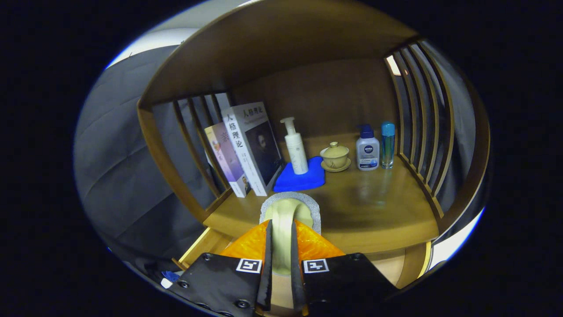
Question: Depth estimate for point (275, 146), please. Give it in mm.
Answer: 452 mm

Question: Please report how much more distance separates the camera from point (207, 197) than from point (401, 153). Give it in mm.
Answer: 480 mm

Question: From point (250, 108), how far is point (401, 153) in mm?
Answer: 467 mm

